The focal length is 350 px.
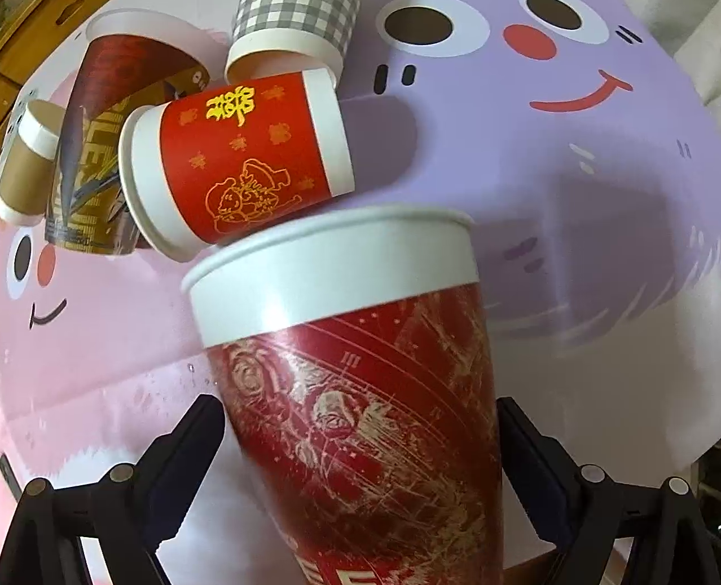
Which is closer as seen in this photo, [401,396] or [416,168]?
[401,396]

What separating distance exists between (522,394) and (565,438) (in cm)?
4.1

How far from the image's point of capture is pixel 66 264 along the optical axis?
0.704 feet

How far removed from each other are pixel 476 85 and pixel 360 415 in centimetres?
21.9

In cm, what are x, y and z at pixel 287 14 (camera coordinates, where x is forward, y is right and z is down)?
(14.2, -3.8, -15.4)

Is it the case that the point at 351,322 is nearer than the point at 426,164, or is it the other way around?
the point at 351,322

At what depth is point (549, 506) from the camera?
0.216ft

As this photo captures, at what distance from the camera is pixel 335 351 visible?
0.075 meters

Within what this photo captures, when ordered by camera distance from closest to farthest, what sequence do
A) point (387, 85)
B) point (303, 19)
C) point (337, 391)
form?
1. point (337, 391)
2. point (303, 19)
3. point (387, 85)

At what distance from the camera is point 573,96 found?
18.5 centimetres

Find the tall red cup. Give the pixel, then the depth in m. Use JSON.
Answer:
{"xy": [369, 429], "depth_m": 0.074}

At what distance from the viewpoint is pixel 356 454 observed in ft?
0.241

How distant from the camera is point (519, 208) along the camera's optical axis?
7.07 inches

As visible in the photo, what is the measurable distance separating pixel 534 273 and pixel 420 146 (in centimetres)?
9.8

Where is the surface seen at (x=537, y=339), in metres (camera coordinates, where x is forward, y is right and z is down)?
(0.170, 0.096, 0.025)

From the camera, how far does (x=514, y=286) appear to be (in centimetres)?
17.5

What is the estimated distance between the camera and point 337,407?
0.075 meters

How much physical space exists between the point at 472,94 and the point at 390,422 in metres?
0.209
